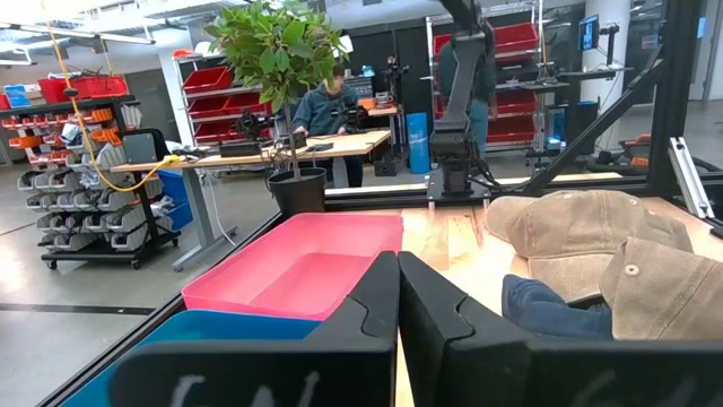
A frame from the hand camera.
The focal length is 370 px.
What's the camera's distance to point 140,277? Approximately 8.6 feet
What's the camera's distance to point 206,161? Approximately 7.5 feet
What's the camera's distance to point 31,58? Approximately 13.4 feet
